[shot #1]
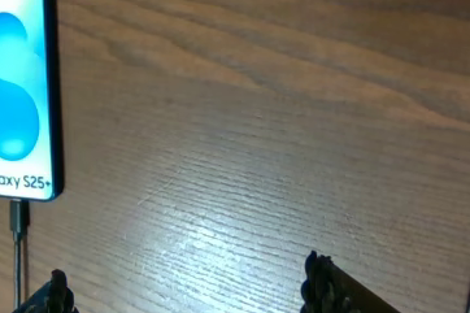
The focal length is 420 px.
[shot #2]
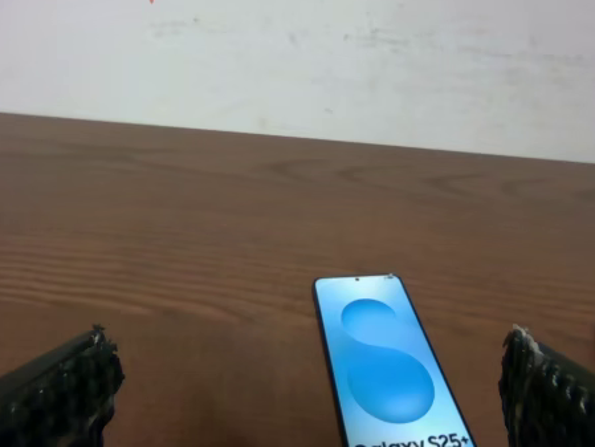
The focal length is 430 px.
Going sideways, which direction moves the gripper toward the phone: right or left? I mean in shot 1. left
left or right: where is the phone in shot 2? right
